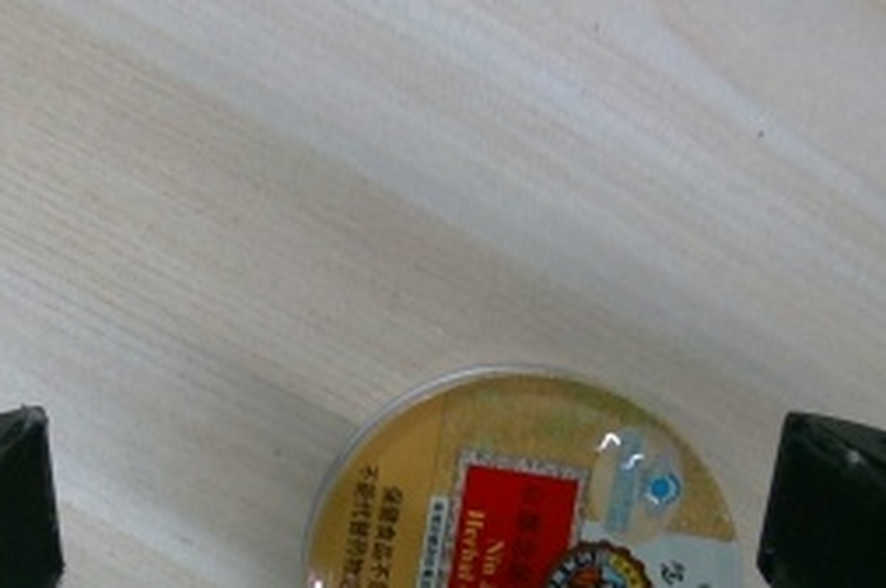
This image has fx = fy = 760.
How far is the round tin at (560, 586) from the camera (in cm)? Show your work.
True span: about 6.5 cm
Edges: (306, 586), (737, 586)
Span in the image = 737 - 306 = 431 px
Distance from the camera = focal length * true span / span in the image = 760 * 6.5 / 431 = 11.5 cm
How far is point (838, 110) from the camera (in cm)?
14.2
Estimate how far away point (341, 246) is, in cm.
14.3
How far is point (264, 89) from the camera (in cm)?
14.3
